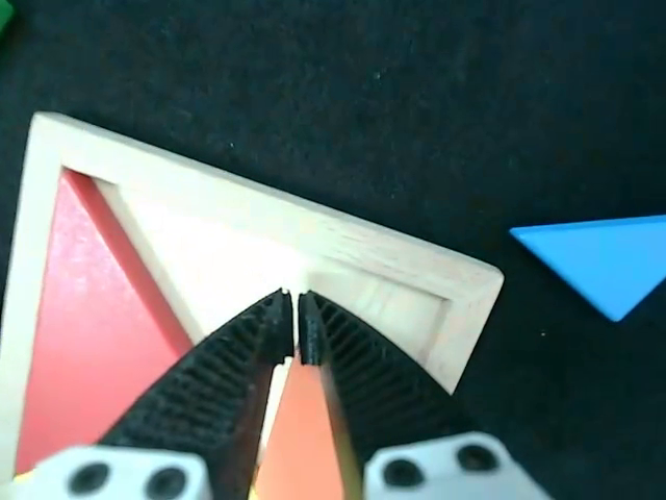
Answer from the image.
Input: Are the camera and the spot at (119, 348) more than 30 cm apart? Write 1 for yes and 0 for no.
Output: 0
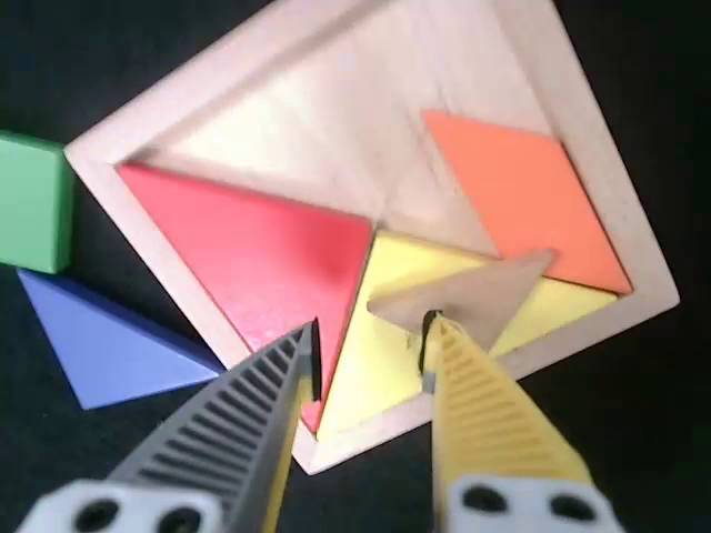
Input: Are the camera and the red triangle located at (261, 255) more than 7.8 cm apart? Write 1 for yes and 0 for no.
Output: 1
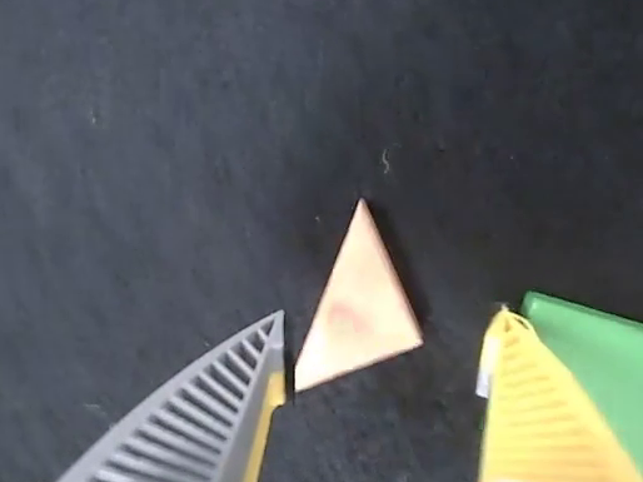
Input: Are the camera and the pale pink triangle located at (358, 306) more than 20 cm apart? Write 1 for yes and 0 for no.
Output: 0
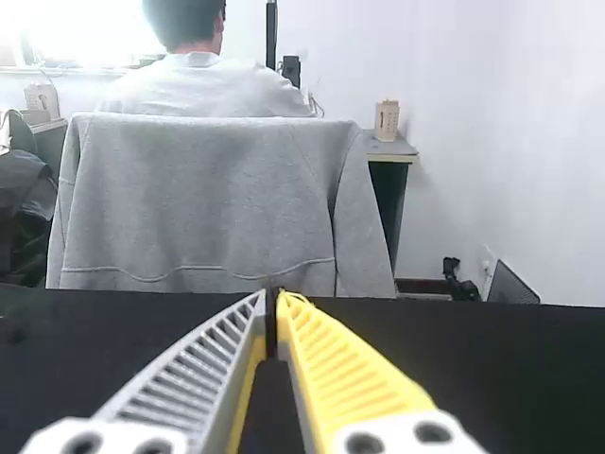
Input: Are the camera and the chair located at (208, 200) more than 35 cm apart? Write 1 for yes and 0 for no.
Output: 1
